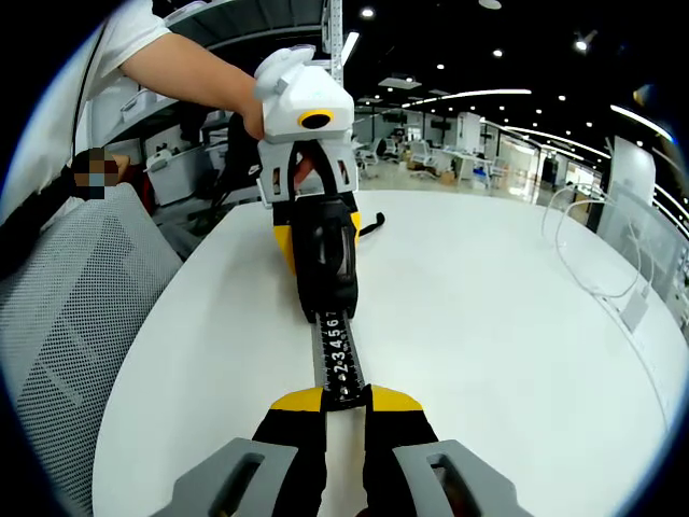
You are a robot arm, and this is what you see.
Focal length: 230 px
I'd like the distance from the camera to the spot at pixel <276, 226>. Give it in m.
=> around 0.209 m
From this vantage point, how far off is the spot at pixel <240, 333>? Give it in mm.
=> around 172 mm
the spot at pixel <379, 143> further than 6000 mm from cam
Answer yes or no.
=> no
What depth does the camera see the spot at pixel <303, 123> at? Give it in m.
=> around 0.140 m
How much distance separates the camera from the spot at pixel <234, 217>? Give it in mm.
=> around 431 mm
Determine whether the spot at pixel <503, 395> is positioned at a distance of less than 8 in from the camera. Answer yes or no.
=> yes
